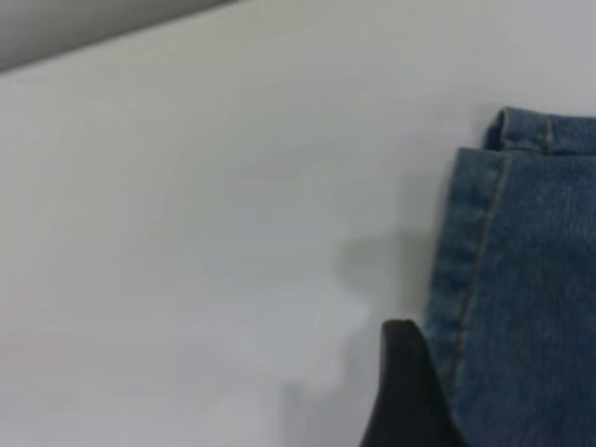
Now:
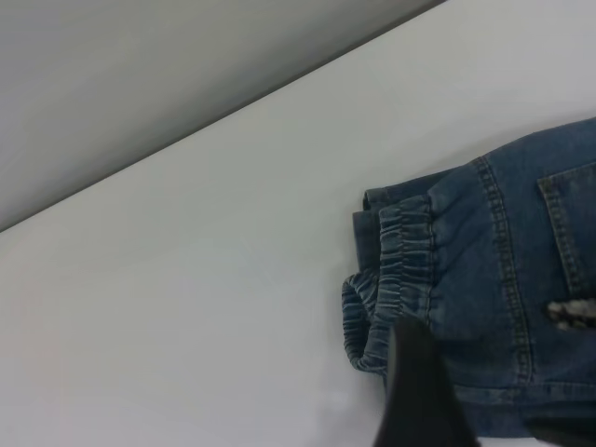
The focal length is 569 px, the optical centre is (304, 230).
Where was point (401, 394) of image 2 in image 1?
on the gripper
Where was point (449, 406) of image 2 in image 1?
on the gripper
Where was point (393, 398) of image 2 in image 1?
on the gripper
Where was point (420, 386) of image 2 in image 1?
on the gripper
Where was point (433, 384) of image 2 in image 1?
on the gripper
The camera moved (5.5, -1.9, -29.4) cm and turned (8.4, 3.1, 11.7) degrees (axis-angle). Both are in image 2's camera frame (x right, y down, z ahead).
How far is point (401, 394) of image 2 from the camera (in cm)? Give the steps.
Match in image 1: it moves with the camera, so can't triangulate
Estimated depth ≈ 9.4 cm
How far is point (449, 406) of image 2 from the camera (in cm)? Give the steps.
Match in image 1: it moves with the camera, so can't triangulate
Estimated depth ≈ 9.1 cm
